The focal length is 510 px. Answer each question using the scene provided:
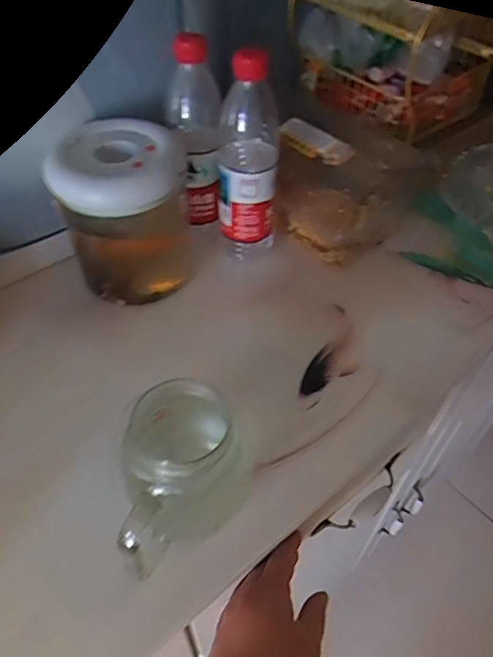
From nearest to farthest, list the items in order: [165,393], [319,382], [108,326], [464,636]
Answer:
[165,393]
[319,382]
[108,326]
[464,636]

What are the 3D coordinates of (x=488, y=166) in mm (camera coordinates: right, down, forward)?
(342, -229, 723)

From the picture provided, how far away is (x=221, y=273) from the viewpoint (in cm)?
65.6

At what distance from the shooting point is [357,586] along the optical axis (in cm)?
115.2

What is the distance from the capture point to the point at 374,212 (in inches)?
24.70

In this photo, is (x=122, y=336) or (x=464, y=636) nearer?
(x=122, y=336)

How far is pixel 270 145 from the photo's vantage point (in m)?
0.529

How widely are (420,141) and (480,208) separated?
11.4cm

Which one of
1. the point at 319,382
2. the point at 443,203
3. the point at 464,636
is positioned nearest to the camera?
the point at 319,382

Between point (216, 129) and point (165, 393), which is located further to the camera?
point (216, 129)

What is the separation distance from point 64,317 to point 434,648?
3.478ft

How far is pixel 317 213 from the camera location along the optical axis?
598 millimetres

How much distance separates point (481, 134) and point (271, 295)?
533 mm

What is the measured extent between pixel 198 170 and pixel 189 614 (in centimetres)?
42.9

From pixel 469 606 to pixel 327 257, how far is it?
3.063 feet

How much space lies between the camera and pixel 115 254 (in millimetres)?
544

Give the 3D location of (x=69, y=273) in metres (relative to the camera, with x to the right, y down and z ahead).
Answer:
(-0.208, -0.064, 0.601)

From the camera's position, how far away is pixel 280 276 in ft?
2.109

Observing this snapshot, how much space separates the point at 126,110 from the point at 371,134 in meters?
0.286

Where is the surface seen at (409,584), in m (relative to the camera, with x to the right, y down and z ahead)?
(0.365, 0.570, 1.141)

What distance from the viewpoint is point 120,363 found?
62.4cm

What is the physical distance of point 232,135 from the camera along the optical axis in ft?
1.662

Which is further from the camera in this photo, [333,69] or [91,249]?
[333,69]
